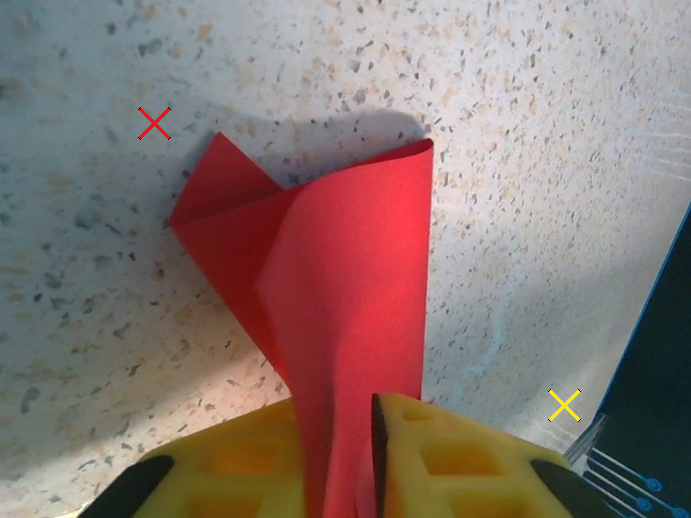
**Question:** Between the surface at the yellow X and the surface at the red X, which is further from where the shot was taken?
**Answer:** surface at the yellow X

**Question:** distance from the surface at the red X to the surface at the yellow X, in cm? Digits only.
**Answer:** 44.6

